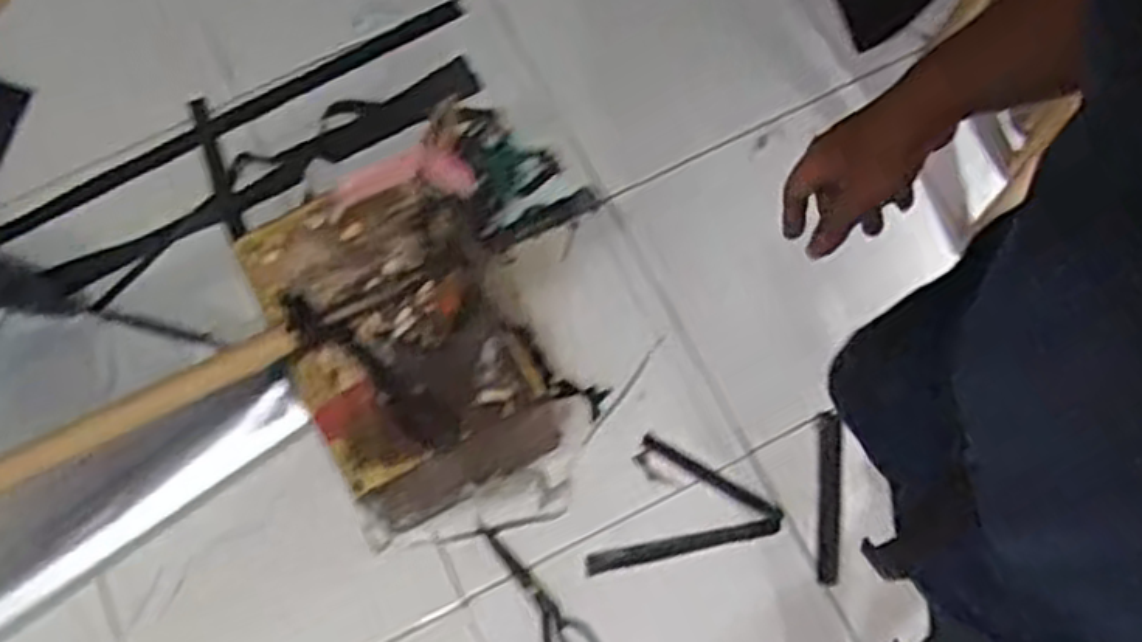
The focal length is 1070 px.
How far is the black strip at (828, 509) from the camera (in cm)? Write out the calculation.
Edge pixels: (829, 410), (828, 586)
True span ≈ 22.0 cm
Span in pixels = √((829 − 828)² + (586 − 410)²) = 176 px
Distance from the camera = focal length × true span ÷ span in pixels = 1070 × 22.0 ÷ 176 = 133.8 cm
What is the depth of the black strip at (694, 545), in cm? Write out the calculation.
Edge pixels: (585, 566), (781, 522)
True span ≈ 24.9 cm
Span in pixels = √((781 − 585)² + (566 − 522)²) = 201 px
Distance from the camera = focal length × true span ÷ span in pixels = 1070 × 24.9 ÷ 201 = 132.6 cm
